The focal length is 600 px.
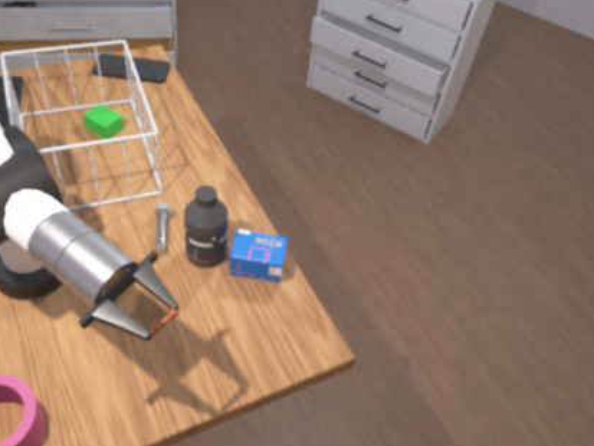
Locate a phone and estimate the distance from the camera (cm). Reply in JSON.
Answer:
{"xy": [144, 68], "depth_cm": 119.0}

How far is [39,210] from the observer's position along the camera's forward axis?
62.5 centimetres

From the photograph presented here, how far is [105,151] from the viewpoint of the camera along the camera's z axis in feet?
3.388

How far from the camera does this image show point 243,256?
0.858 meters

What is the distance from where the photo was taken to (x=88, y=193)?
964 mm

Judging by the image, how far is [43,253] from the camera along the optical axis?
613mm

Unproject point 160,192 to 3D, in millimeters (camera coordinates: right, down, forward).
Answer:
(-221, -49, 976)

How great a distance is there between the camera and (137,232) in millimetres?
922

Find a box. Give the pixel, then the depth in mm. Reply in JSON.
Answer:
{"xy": [258, 255], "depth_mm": 863}

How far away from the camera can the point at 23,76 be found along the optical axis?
1.144 meters

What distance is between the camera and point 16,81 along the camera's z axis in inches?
44.08
